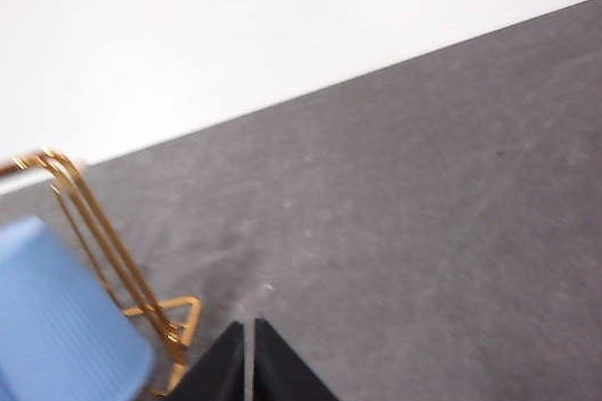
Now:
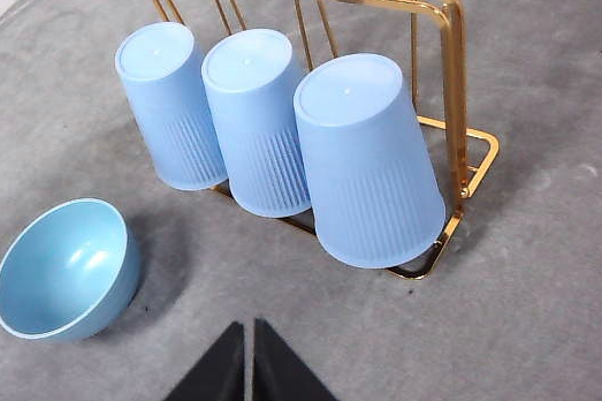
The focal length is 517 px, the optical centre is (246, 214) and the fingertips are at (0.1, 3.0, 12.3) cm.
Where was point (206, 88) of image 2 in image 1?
out of view
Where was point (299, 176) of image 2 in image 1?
out of view
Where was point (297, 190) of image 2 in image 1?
[4, 395]
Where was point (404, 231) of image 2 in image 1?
[113, 367]
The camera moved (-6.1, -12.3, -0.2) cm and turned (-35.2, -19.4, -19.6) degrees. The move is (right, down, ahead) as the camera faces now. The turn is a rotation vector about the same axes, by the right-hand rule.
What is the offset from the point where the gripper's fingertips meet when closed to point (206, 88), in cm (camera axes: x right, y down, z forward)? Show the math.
Match in image 1: out of view, so can't triangulate
Depth by eye ~ 31.1 cm
Right of the camera = (x - centre x) * depth / focal length = (206 - 246) * 31.1 / 517 = -2.4 cm
Down from the camera = (y - centre y) * depth / focal length = (88 - 214) * 31.1 / 517 = -7.6 cm
From the fingertips = (right, down, depth) - fingertips = (-2.4, -7.6, 31.1) - (0.1, 3.0, 12.3) = (-2.5, -10.6, 18.8) cm
Would the fingertips close on that exact spot? no
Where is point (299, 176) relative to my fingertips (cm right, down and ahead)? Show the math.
Match in image 1: out of view, so can't triangulate
Depth by eye ~ 34.4 cm
Right of the camera = (x - centre x) * depth / focal length = (299 - 246) * 34.4 / 517 = 3.5 cm
Down from the camera = (y - centre y) * depth / focal length = (176 - 214) * 34.4 / 517 = -2.5 cm
From the fingertips = (right, down, depth) - fingertips = (3.5, -2.5, 34.4) - (0.1, 3.0, 12.3) = (3.4, -5.5, 22.1) cm
Would the fingertips close on that exact spot? no
